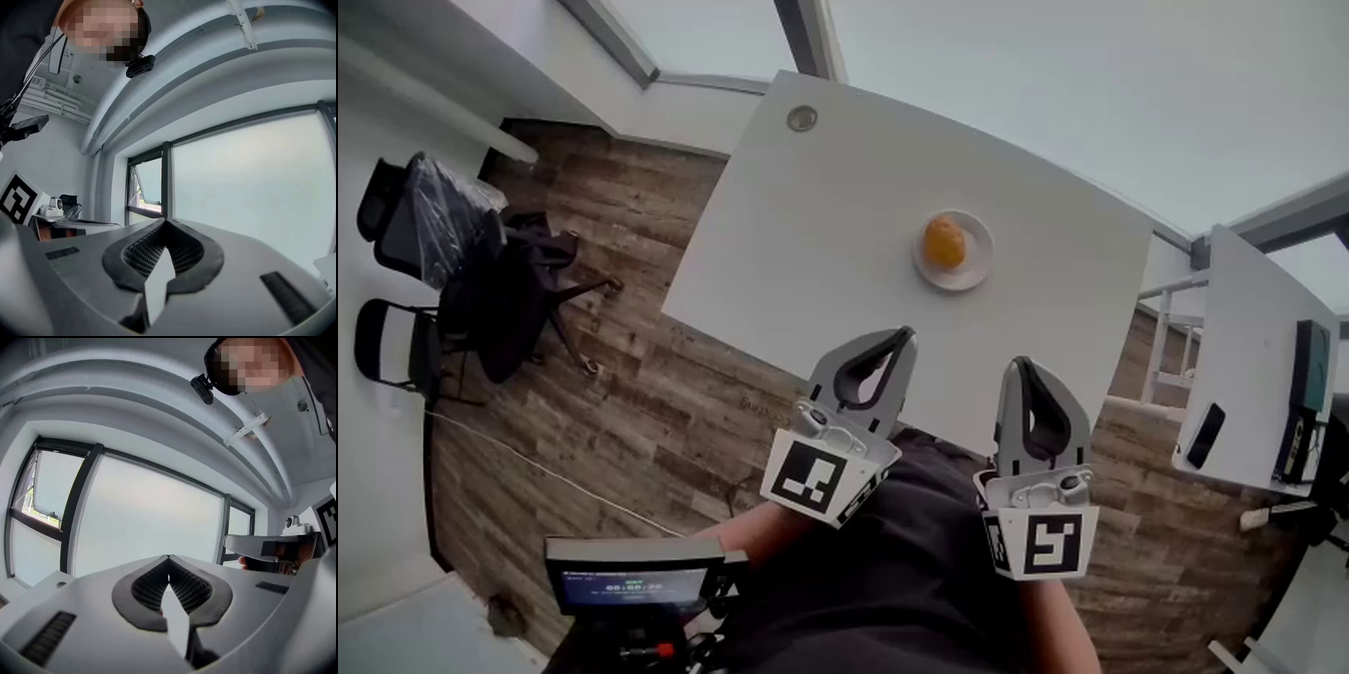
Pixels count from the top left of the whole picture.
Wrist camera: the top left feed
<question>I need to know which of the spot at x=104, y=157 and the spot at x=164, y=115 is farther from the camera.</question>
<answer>spot at x=104, y=157</answer>
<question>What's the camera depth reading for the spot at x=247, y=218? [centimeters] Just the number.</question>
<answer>61.2</answer>
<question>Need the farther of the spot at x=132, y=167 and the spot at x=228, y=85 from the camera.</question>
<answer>spot at x=132, y=167</answer>
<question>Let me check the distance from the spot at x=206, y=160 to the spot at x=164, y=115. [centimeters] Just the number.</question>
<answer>56.8</answer>
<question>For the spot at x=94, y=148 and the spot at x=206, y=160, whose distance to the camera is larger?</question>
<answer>spot at x=94, y=148</answer>
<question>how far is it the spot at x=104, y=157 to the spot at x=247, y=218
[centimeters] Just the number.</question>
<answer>246.8</answer>
